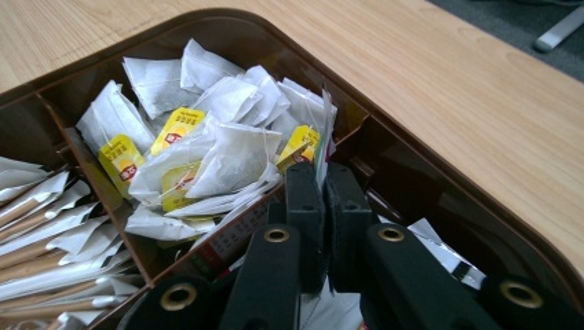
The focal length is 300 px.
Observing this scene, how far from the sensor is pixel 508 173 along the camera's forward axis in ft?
0.661

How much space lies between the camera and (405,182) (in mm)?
156

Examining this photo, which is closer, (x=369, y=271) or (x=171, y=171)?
(x=369, y=271)

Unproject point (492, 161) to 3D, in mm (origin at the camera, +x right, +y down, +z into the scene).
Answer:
(139, -2, 206)

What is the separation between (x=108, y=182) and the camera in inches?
6.29

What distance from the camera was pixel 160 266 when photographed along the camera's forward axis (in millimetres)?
131

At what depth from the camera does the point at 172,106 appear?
17.4cm

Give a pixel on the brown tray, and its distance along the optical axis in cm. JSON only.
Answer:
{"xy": [227, 21], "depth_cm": 19.0}

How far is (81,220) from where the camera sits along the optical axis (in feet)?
0.470

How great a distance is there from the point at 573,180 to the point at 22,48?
443mm

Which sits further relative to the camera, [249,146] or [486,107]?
[486,107]

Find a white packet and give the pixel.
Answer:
(324,134)

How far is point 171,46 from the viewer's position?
189mm

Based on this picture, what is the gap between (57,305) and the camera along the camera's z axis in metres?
0.112

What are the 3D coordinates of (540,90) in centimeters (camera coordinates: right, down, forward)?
(20.1, -6.1, 24.0)

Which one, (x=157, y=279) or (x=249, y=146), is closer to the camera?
(x=157, y=279)

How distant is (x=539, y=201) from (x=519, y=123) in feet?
0.212

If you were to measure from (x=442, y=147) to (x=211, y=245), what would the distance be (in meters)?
0.171

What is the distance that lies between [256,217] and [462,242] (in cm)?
10.2
